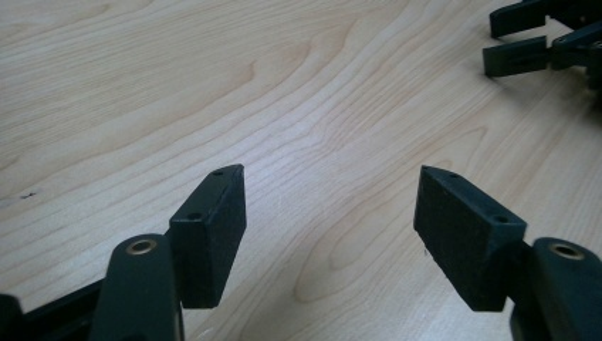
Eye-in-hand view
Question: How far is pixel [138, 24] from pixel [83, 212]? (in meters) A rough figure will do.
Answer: Looks like 0.14m.

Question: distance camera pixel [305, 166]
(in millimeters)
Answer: It's 167mm away.

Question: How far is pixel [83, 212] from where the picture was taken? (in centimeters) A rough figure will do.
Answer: Roughly 13cm from the viewpoint.

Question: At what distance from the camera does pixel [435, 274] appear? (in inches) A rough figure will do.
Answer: Pixel [435, 274] sits about 6in away.

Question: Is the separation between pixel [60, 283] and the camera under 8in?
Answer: yep

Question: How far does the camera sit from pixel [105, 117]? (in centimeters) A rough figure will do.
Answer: Somewhere near 16cm.

